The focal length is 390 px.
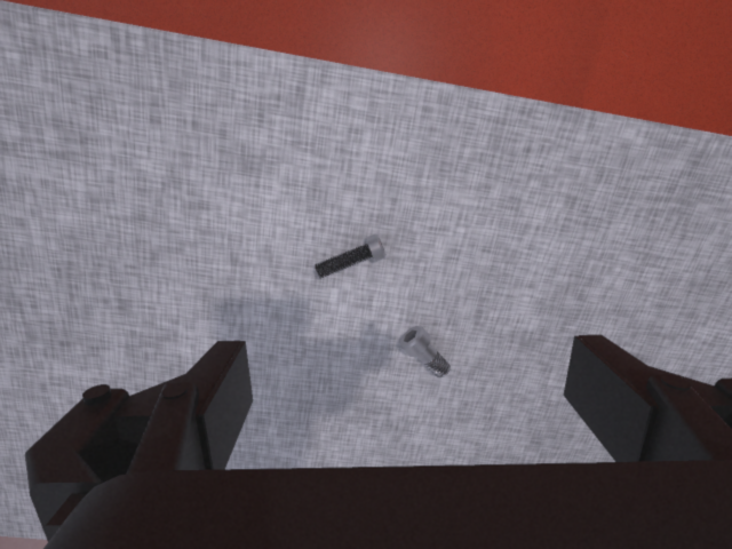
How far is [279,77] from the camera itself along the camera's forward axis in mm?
326

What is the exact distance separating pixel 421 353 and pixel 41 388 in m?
0.415

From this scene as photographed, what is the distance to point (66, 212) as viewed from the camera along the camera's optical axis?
36.0 cm

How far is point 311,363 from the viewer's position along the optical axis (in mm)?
426

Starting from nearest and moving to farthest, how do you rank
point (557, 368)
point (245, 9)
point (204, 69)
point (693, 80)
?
point (204, 69) → point (557, 368) → point (245, 9) → point (693, 80)

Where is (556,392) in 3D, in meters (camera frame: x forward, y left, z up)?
(0.449, -0.219, -0.136)

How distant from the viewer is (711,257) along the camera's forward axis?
39.4cm

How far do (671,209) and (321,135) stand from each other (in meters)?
0.340

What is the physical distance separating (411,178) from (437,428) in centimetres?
29.2

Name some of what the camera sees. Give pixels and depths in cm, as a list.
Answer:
- bolt (351, 257): 36.5 cm

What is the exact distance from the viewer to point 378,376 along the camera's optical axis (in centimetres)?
43.4

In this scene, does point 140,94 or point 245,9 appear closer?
point 140,94

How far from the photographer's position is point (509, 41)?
1.056 meters

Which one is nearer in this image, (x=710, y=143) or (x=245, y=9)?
(x=710, y=143)

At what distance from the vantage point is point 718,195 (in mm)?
371

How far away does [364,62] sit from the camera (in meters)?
1.064

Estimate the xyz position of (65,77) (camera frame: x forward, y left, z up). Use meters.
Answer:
(0.321, 0.247, 0.162)

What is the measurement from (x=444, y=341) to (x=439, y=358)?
2.4 centimetres
